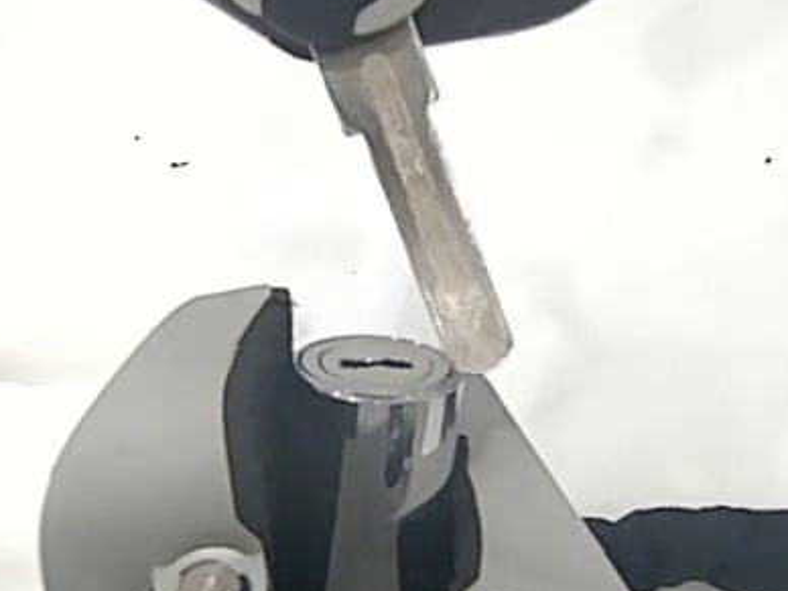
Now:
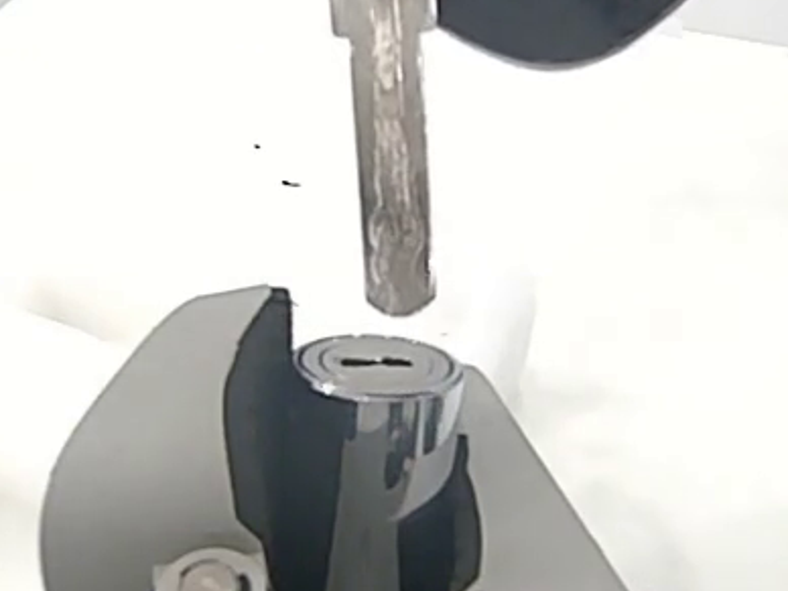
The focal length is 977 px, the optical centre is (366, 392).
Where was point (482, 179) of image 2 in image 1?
hidden
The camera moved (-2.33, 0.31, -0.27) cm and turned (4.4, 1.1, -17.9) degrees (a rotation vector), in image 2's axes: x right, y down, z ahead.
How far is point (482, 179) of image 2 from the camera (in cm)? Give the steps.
In image 1: hidden, so can't triangulate
Estimated depth ≈ 39.7 cm
